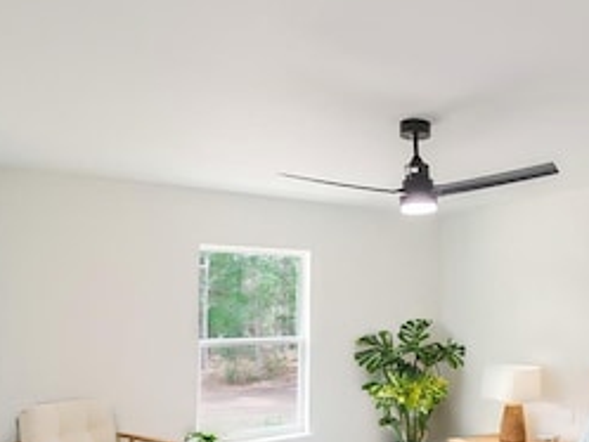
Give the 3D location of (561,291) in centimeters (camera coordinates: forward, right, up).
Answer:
(421, 196, -51)

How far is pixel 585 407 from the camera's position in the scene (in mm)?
3884

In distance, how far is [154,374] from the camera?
468cm

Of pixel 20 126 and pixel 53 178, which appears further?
pixel 53 178

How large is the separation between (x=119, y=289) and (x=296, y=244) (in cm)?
136

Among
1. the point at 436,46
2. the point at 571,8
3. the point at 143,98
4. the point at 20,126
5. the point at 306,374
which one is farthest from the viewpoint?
the point at 306,374

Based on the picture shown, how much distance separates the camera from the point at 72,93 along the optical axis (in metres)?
2.92

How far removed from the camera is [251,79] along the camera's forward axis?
2.55 m

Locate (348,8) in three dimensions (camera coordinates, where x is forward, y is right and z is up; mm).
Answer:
(1929, 184, 617)

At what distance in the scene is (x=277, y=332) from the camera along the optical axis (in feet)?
17.2

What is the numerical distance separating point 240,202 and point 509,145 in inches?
95.5

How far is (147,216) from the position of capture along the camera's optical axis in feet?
15.7

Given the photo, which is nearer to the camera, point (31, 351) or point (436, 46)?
point (436, 46)

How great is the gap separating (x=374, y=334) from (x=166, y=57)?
11.5 feet

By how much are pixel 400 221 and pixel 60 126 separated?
299cm

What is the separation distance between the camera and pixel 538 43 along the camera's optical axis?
79.4 inches

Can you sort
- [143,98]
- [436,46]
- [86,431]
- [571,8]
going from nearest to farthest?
[571,8], [436,46], [143,98], [86,431]

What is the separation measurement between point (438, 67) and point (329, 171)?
1.75 meters

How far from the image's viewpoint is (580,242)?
13.4 feet

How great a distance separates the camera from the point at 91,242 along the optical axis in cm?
463

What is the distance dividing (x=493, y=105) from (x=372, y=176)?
4.92 ft

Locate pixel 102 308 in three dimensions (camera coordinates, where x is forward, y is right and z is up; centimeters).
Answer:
(460, -123, -63)

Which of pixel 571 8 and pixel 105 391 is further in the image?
pixel 105 391
